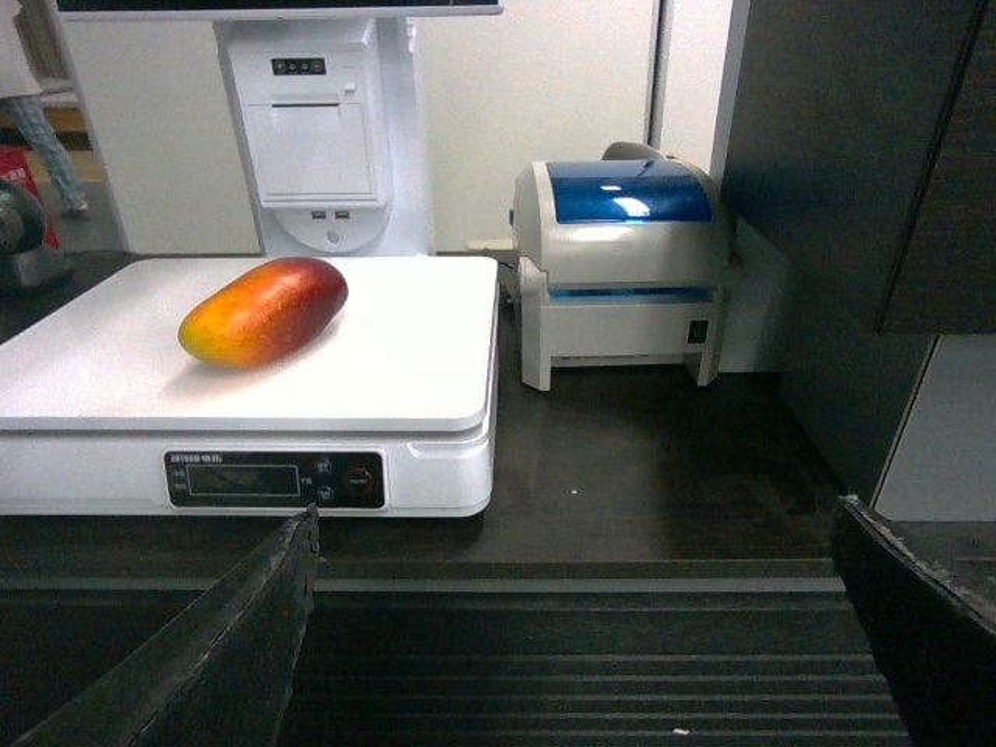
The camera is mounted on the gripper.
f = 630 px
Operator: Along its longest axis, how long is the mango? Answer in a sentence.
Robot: That's around 11.1 cm.
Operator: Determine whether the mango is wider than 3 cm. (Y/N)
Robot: Y
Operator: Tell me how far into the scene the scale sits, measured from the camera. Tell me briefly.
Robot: About 37.2 cm from the camera.
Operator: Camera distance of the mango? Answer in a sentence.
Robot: The camera is 39.2 cm from the mango.
